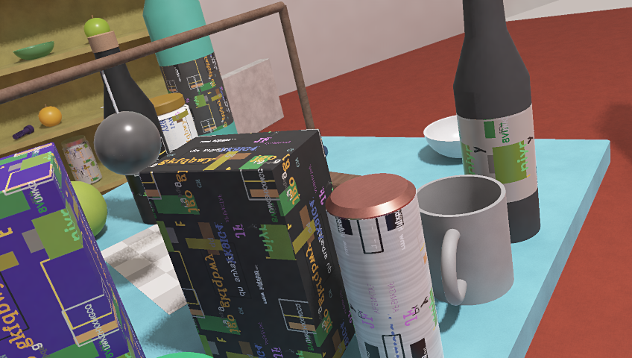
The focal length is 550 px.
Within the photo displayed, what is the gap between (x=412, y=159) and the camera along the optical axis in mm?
695

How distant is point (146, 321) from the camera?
490 millimetres

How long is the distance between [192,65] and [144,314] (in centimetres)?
44.3

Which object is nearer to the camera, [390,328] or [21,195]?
[21,195]

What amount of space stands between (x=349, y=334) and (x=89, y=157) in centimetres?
145.0

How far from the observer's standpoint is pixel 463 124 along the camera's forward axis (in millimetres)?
454

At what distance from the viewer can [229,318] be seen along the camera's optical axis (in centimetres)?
39.1

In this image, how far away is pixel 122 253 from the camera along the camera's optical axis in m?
0.630

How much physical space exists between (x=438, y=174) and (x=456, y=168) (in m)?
0.024

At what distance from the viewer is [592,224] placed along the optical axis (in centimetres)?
161.9

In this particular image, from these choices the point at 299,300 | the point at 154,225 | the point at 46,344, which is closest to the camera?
the point at 46,344

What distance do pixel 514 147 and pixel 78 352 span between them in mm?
342

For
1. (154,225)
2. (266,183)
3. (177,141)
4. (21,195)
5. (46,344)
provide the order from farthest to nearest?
(177,141)
(154,225)
(266,183)
(46,344)
(21,195)

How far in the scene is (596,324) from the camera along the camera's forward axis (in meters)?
1.248

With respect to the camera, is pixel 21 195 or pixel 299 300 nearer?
pixel 21 195

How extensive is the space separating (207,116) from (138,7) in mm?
1026

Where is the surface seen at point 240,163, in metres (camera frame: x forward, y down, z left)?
(0.335, -0.009, 0.046)

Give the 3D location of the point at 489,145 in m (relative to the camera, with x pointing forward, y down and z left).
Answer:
(0.443, -0.027, -0.140)

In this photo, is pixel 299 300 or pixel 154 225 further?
pixel 154 225

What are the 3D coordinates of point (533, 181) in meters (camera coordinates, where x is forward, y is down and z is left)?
(0.461, 0.002, -0.182)

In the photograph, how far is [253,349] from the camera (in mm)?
395

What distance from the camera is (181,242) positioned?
0.377 metres

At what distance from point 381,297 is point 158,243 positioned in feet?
1.265
